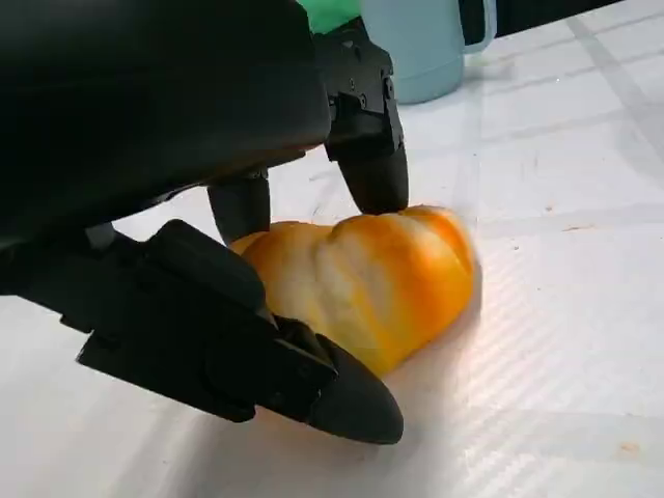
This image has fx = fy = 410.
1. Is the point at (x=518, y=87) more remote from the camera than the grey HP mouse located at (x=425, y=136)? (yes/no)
no grey HP mouse in this image
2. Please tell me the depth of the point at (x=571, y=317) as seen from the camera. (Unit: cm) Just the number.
13.3
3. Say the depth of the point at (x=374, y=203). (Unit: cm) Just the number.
17.4
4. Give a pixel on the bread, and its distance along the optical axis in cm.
(x=374, y=281), 13.1 cm
